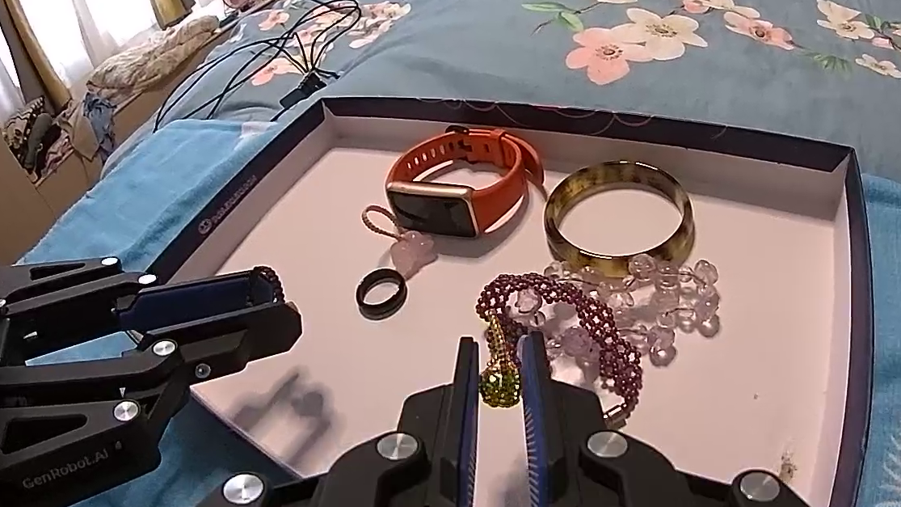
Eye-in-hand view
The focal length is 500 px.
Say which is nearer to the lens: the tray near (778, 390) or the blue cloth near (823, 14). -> tray
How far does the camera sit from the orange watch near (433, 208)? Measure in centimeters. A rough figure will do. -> 21
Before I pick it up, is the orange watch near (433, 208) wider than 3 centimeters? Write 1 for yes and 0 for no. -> 1
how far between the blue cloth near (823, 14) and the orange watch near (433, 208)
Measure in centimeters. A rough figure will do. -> 64
